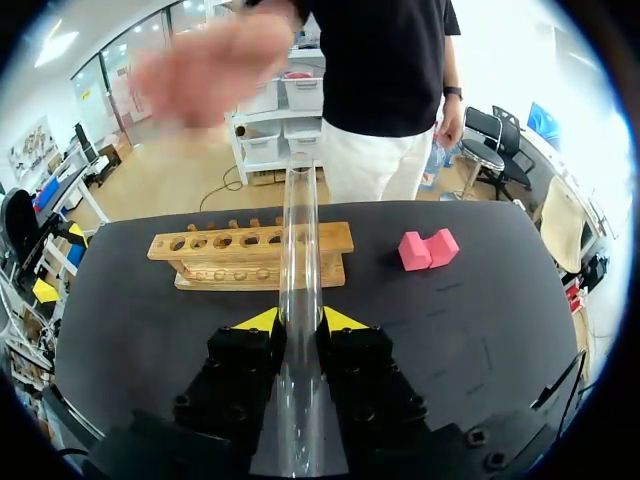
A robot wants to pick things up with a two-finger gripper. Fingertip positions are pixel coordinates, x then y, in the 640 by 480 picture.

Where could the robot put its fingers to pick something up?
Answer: [[418, 278], [426, 233]]

